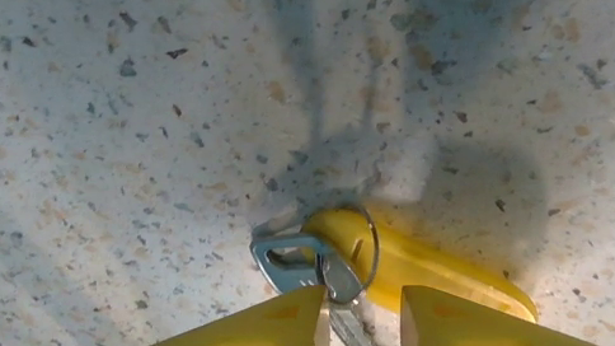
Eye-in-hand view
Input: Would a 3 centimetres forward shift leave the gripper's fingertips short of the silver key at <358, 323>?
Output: No.
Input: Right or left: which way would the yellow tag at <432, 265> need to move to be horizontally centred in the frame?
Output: Left.
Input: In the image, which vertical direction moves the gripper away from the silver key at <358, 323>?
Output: Up.
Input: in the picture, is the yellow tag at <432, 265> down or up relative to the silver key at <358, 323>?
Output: Up.
